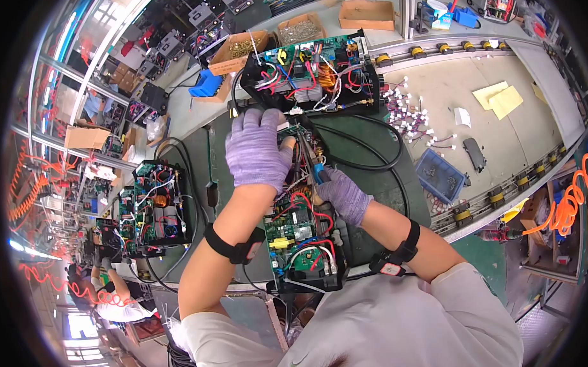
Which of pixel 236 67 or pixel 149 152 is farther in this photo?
pixel 149 152

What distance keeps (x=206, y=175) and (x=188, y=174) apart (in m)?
0.096

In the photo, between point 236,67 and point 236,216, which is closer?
point 236,216

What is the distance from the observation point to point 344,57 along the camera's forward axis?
38.3 centimetres

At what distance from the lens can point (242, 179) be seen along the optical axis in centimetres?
26.1

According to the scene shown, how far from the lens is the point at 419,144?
49.8 centimetres

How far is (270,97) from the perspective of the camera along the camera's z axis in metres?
0.481

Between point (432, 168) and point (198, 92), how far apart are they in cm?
87.6

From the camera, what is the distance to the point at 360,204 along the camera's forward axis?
0.283 m

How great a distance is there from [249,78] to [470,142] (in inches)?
26.98

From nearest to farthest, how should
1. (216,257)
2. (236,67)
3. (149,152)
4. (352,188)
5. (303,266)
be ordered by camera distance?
(216,257), (352,188), (303,266), (236,67), (149,152)

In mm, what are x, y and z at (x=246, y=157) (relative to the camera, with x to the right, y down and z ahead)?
(-63, -33, 253)

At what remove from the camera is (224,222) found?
0.262 m

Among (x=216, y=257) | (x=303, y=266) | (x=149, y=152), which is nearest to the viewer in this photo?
(x=216, y=257)

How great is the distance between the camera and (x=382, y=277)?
0.351 metres

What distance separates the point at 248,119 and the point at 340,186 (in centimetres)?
16.4

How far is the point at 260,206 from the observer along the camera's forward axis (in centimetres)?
26.4

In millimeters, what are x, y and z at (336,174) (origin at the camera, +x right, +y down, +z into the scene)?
(71, -15, 324)

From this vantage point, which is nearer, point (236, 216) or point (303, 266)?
point (236, 216)

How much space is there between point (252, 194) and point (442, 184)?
1.686 feet

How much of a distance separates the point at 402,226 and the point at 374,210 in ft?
0.195

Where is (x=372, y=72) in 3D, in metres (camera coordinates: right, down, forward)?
(0.150, -0.216, 0.316)

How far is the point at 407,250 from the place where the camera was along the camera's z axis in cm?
26.9
